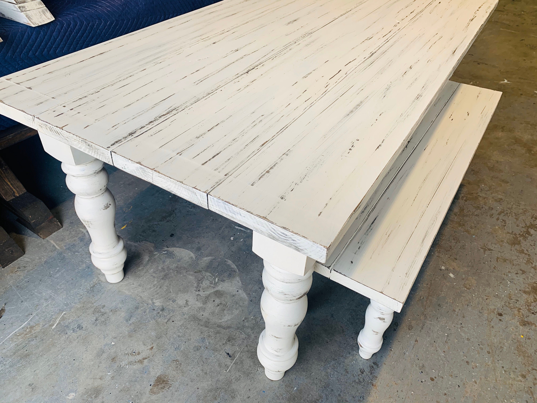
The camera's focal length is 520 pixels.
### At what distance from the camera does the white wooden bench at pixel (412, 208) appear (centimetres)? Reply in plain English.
Close to 204 centimetres.

